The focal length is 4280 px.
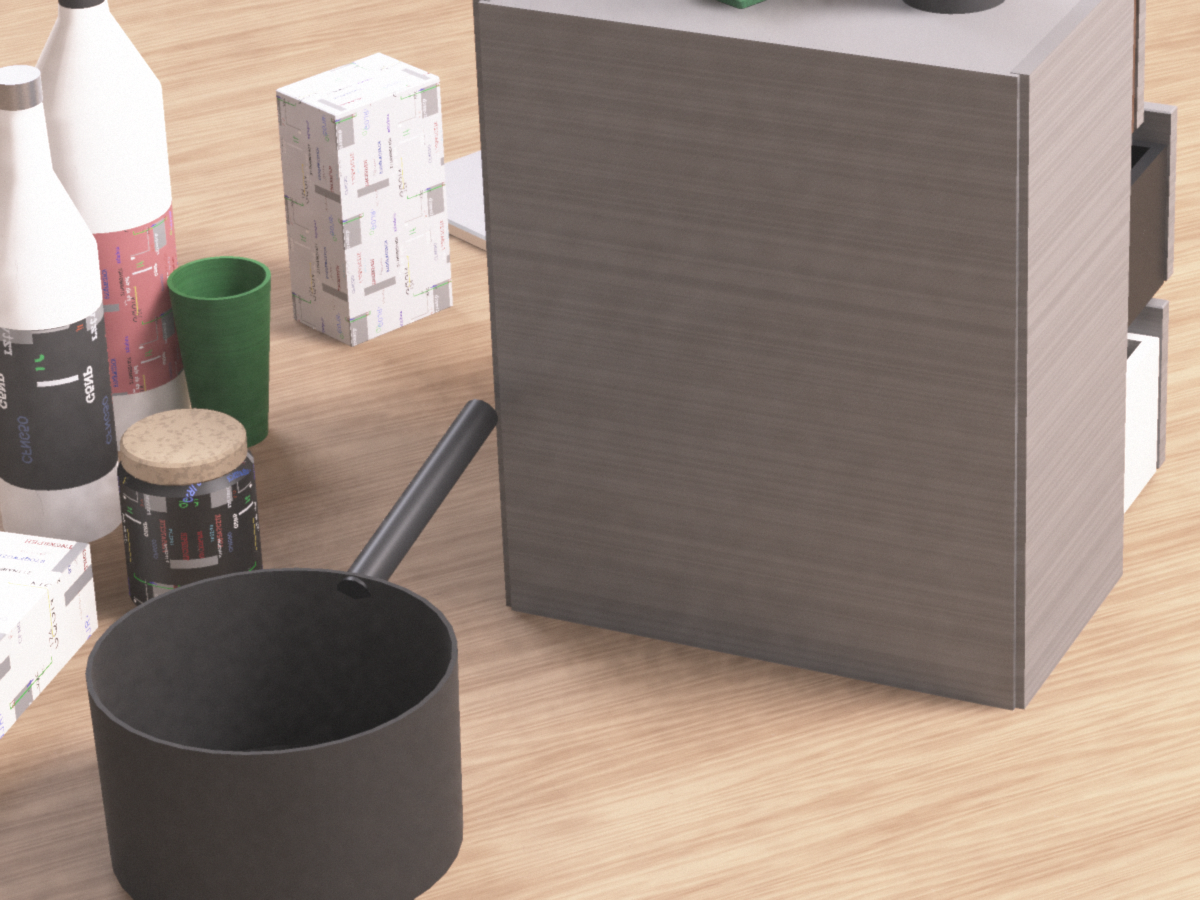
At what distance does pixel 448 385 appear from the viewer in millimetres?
2842

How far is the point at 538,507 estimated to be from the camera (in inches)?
99.41

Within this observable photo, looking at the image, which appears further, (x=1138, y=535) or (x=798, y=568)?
(x=1138, y=535)

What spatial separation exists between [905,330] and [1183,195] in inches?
29.91

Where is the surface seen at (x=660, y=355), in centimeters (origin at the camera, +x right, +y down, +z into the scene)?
(3.4, -5.4, 244.0)

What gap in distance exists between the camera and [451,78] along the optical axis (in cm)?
332.0

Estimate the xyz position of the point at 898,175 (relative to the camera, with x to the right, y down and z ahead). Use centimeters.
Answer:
(16.2, -14.9, 232.0)

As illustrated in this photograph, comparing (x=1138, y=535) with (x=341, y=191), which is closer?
(x=1138, y=535)

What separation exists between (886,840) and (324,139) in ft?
2.443

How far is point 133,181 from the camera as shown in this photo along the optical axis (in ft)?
8.848

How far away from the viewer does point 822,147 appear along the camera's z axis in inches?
91.87

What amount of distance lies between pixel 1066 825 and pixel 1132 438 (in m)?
0.360

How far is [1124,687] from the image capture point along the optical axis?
2459mm

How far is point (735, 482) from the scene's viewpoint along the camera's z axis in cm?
245.6

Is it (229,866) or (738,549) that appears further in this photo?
(738,549)

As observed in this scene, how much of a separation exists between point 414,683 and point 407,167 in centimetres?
59.6

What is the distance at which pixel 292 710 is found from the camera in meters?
2.421
